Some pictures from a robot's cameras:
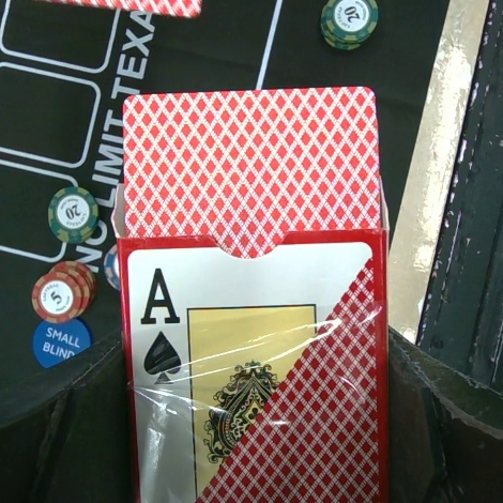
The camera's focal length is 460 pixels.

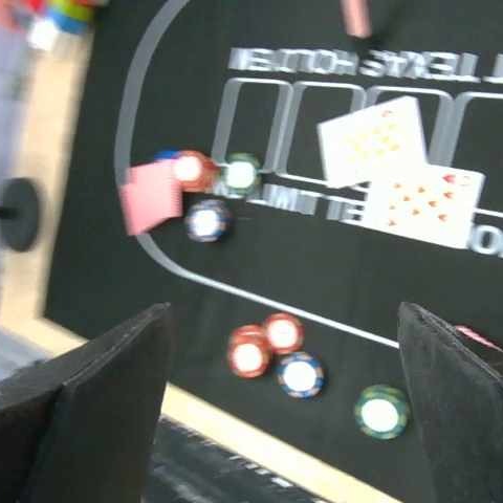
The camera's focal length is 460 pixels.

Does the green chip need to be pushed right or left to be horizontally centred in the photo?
Left
